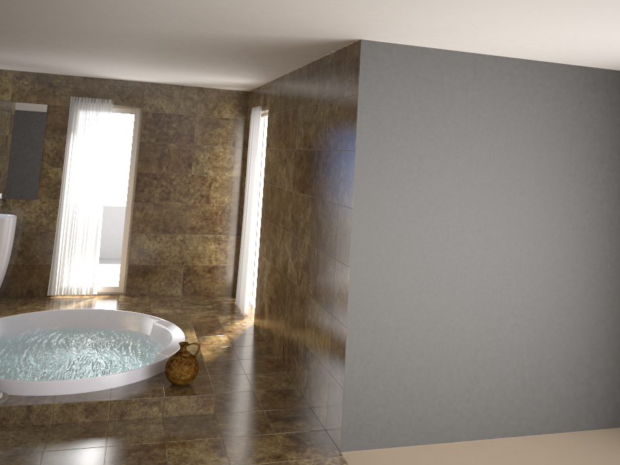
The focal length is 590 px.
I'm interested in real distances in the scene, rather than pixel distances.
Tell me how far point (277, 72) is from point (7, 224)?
3.35m

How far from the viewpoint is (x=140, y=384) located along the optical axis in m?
4.37

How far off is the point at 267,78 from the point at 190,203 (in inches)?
82.2

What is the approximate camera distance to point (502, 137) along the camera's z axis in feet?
13.0

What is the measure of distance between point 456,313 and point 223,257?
3944 mm

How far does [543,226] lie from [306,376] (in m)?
1.99

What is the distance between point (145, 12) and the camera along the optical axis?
10.4 feet

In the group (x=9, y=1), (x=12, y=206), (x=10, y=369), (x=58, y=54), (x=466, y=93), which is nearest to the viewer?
(x=9, y=1)

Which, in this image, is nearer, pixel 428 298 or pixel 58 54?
pixel 428 298

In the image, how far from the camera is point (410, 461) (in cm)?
385

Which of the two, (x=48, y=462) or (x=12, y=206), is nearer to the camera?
(x=48, y=462)

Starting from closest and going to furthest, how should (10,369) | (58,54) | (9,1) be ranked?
(9,1) < (10,369) < (58,54)

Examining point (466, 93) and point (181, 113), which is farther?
point (181, 113)

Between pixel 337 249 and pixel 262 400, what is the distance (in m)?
1.29

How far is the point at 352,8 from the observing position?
2.83 metres

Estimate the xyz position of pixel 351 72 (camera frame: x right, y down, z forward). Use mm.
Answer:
(277, -1035, 3750)

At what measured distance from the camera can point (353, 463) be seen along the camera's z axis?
3788mm

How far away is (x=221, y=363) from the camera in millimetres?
5231

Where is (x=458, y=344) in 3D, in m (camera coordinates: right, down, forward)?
(0.95, 0.69, 4.06)

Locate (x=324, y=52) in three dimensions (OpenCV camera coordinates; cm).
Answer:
(11, -129, 412)

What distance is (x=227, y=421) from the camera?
4.20 meters

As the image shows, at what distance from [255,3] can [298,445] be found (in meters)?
2.65

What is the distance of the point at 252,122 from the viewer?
263 inches
